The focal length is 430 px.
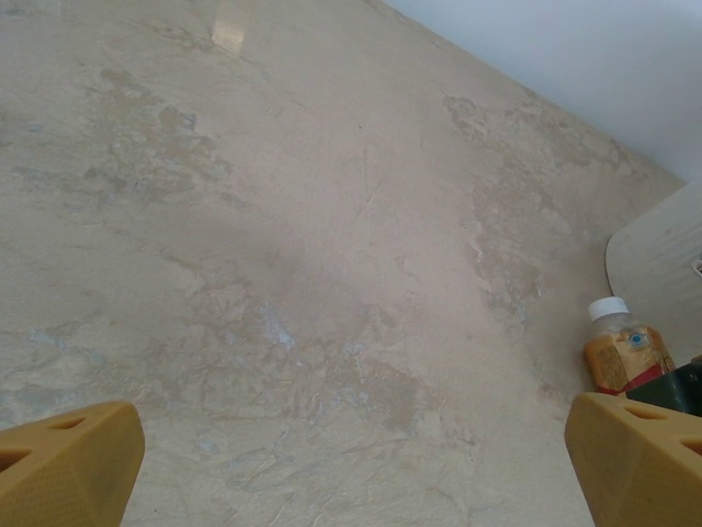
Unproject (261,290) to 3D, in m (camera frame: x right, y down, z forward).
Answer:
(-0.056, 0.019, 0.281)

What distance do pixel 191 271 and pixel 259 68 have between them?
0.716ft

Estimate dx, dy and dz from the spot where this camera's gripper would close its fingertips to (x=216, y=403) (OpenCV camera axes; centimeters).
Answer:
(-7.3, 4.5, 14.2)

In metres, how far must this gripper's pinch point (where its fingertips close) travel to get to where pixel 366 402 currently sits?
0.190

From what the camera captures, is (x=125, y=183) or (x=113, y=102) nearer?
(x=125, y=183)

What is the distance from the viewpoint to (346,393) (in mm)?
272

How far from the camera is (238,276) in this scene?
0.279 metres

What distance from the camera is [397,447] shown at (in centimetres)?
26.9

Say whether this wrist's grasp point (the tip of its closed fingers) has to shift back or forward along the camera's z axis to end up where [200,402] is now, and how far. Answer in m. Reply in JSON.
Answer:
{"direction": "forward", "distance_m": 0.139}

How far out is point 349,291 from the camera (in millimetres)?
311

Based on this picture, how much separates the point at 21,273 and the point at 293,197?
17.8 centimetres

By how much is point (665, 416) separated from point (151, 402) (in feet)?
0.727

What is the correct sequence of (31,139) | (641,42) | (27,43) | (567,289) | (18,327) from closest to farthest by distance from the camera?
(18,327), (31,139), (27,43), (567,289), (641,42)

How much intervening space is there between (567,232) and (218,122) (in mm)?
384

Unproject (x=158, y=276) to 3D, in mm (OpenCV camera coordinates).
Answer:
(-113, 9, 256)

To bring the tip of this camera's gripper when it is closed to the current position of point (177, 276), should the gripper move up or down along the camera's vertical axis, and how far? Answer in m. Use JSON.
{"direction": "up", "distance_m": 0.025}

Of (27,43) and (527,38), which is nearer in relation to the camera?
(27,43)

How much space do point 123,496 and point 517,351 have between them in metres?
0.326

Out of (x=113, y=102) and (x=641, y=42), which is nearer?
(x=113, y=102)

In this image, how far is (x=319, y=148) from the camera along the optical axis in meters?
0.370

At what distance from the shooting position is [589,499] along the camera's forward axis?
86 mm

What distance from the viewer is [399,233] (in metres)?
0.362

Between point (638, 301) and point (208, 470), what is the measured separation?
0.421m

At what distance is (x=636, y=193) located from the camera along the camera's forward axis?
0.606 m

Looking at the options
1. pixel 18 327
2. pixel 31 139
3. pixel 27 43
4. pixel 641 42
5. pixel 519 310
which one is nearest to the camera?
pixel 18 327

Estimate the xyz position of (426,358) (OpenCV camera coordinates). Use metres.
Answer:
(0.058, 0.071, 0.311)

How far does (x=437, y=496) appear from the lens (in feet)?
0.867
